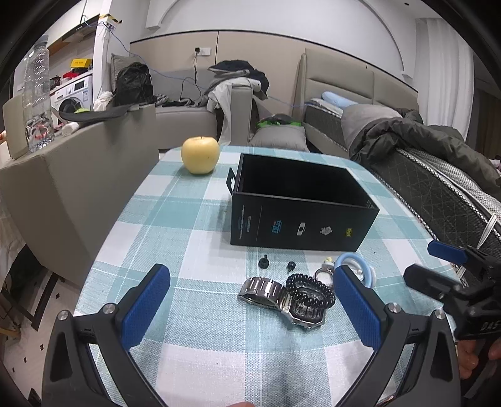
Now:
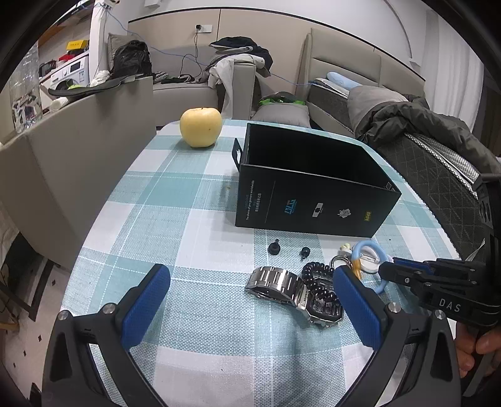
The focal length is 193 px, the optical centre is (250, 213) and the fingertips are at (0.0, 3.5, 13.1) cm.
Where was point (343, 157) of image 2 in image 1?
[328, 180]
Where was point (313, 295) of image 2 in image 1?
[296, 301]
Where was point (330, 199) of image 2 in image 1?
[313, 219]
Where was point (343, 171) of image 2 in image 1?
[327, 193]
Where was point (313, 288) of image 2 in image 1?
[295, 294]
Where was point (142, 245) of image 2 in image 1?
[150, 260]
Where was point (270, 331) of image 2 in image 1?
[259, 332]
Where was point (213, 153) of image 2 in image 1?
[211, 180]
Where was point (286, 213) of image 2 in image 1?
[273, 232]
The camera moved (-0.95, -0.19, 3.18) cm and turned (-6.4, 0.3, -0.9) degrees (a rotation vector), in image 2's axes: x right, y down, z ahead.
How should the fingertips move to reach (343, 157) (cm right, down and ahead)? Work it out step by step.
In image 1: (328, 180)
Lens distortion: too large to triangulate
Estimated depth ≈ 26.0 cm
Right of the camera ≈ 14.1 cm
Down from the camera ≈ -8.6 cm
Offset = (right, down, depth) − fingertips = (14.1, -8.6, 26.0) − (0.0, 3.5, 13.1) = (14.1, -12.1, 12.9) cm
Between the fingers? no
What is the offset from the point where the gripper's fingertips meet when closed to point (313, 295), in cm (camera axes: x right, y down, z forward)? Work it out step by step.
In image 1: (296, 301)
Lens distortion: too large to triangulate
Estimated depth ≈ 13.2 cm
Right of the camera ≈ 4.9 cm
Down from the camera ≈ 6.3 cm
Offset = (right, down, depth) − fingertips = (4.9, 6.3, 13.2) − (0.0, 3.5, 13.1) = (4.9, 2.8, 0.1) cm
Between the fingers? no
